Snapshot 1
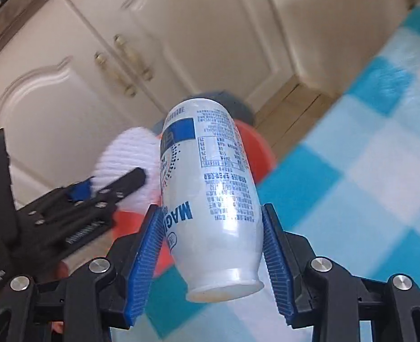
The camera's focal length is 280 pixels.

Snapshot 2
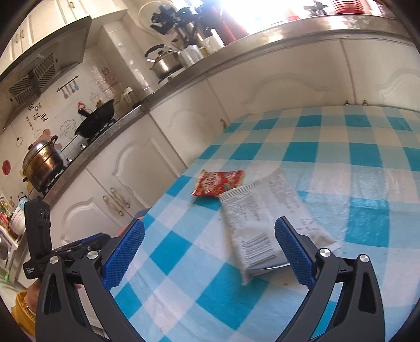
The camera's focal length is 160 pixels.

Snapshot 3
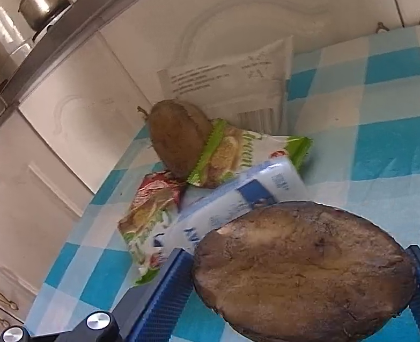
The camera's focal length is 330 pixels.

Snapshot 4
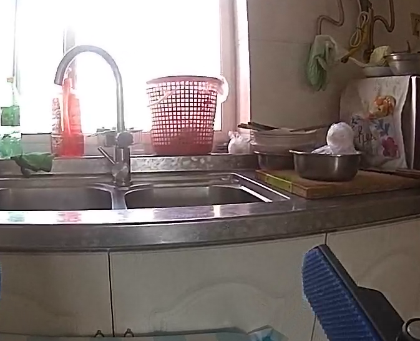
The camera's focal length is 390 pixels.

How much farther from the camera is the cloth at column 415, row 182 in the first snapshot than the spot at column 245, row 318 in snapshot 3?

4.4 cm

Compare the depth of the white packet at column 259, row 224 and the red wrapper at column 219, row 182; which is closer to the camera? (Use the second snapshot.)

the white packet

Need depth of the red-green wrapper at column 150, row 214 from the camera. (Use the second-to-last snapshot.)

24.5 cm

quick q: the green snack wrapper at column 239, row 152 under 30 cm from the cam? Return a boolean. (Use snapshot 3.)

true

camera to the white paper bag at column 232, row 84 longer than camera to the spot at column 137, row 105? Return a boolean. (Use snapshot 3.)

false

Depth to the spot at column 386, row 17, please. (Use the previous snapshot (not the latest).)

30.0 cm

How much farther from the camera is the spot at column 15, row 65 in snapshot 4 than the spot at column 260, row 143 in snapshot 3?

88.1 cm

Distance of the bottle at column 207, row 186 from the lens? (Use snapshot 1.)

10.4 cm

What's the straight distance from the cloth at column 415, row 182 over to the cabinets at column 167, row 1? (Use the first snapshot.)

55.3 cm

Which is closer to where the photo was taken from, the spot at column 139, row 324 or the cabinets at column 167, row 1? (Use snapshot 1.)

the spot at column 139, row 324

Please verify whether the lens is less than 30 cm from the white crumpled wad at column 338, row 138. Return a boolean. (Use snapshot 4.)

false

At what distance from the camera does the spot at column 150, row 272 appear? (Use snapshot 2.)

18.4 cm

